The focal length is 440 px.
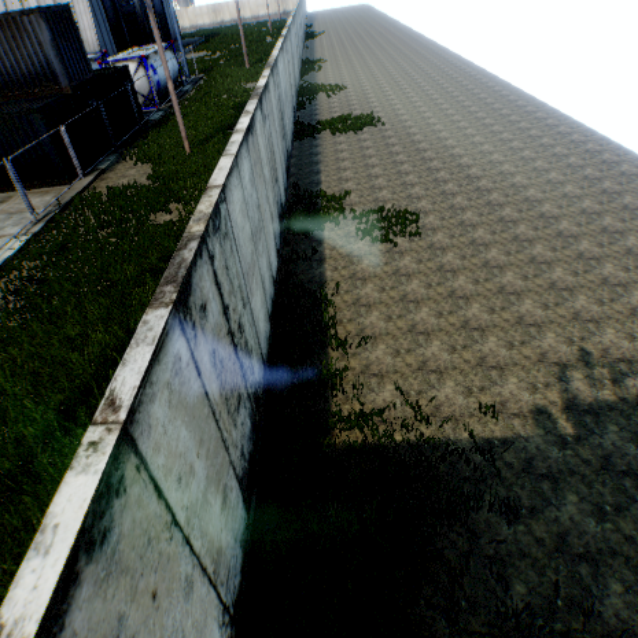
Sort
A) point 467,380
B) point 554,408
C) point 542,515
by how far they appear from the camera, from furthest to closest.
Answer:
point 467,380 → point 554,408 → point 542,515

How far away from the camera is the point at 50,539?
2.13m

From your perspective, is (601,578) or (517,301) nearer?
(601,578)

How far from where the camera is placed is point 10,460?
21.7 feet

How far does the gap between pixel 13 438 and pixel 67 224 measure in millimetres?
9326

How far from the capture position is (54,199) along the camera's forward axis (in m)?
15.3

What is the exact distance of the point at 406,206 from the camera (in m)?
12.8

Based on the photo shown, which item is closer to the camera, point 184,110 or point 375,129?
point 375,129

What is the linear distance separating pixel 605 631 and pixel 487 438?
2378 millimetres

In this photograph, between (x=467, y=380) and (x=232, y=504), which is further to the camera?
(x=467, y=380)

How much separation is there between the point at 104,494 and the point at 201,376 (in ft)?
5.89

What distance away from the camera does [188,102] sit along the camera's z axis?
85.5ft

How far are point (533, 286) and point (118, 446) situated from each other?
29.4 ft

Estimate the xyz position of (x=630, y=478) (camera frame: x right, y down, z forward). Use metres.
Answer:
(4.03, 2.04, 6.16)

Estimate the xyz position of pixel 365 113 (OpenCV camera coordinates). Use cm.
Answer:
(224, -1007, 2092)

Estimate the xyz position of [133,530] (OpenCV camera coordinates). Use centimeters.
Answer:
(-114, 128, 271)

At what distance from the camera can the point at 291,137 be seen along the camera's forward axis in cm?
1730

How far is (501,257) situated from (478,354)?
336cm

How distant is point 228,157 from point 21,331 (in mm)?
6510

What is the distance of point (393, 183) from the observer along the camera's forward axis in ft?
46.5

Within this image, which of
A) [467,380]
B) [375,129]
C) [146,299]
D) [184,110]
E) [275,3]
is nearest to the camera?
[467,380]

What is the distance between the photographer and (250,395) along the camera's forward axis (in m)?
6.26

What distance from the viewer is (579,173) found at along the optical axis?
13.3 meters
